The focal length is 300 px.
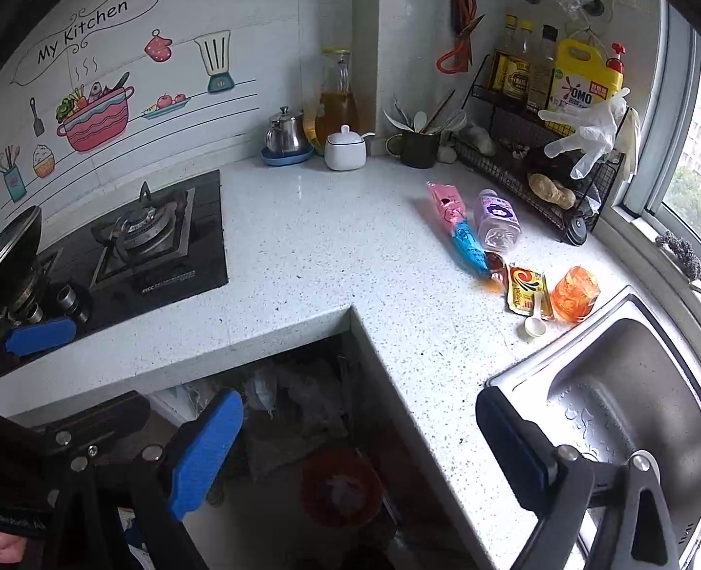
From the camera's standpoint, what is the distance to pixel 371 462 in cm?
69.0

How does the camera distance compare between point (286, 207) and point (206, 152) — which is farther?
point (206, 152)

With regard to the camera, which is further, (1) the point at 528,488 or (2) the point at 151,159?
(2) the point at 151,159

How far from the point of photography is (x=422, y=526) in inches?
16.21

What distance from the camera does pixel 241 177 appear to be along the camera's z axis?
23.32 inches

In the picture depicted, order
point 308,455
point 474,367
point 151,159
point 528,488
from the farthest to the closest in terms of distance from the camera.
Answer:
1. point 308,455
2. point 151,159
3. point 474,367
4. point 528,488

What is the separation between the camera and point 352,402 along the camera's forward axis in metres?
0.622

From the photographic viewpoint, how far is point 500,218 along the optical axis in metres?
0.387

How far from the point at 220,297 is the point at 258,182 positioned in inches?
12.52

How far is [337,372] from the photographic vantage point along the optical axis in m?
0.707

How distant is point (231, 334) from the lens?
12.24 inches

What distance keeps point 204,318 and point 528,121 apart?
0.746 m

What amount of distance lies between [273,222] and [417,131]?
0.390 meters

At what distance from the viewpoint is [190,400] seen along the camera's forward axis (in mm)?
499

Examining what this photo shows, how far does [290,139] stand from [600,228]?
697mm

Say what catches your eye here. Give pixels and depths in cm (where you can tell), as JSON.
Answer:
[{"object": "stove", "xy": [148, 239], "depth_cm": 41.7}, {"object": "small white scoop", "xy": [535, 327], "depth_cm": 30.1}, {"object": "clear bottle", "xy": [498, 222]}, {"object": "counter", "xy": [319, 246], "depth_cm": 41.3}, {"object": "orange cup", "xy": [576, 295], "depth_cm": 28.7}, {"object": "blue pack", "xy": [471, 249], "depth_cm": 38.0}]

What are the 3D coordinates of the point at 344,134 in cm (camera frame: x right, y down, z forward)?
(-1.4, -30.7, 55.0)

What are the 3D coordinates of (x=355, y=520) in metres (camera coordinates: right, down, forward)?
(0.008, 0.625, 0.609)
